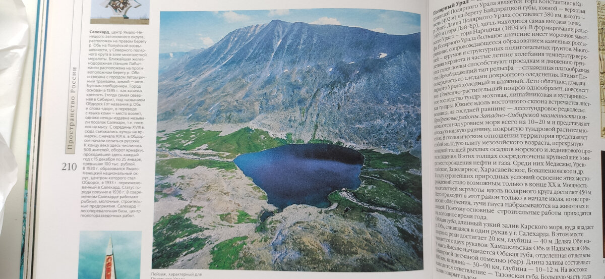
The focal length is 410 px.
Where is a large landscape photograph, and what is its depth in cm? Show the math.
Position in the image: (288, 142)
Opposite edges: (155, 163), (418, 120)
Size in pixels = sqrt((418 - 155)^2 + (163 - 120)^2) = 266 px
Actual size: about 14.0 cm
Distance from the camera = focal length * actual size / size in pixels = 410 * 14.0 / 266 = 21.6 cm
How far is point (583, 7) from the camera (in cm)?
20.0
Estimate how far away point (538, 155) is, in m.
0.191
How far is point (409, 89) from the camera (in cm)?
21.8
